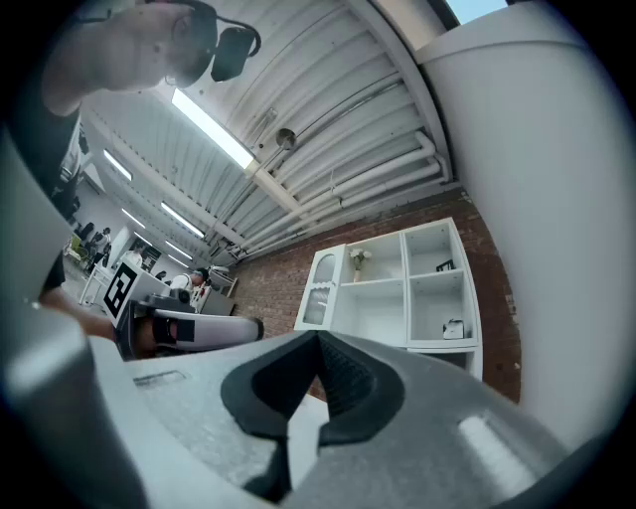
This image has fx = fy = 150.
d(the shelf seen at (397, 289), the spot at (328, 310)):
0.45 meters.
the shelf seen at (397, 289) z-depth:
0.84 meters.
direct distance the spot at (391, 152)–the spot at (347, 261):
1.38 meters.
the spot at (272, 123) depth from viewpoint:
1.42 meters.
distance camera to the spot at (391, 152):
1.43 meters.
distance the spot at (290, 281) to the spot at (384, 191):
1.60 meters.
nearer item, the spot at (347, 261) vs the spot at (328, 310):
The spot at (328, 310).
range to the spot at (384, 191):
1.39 meters.
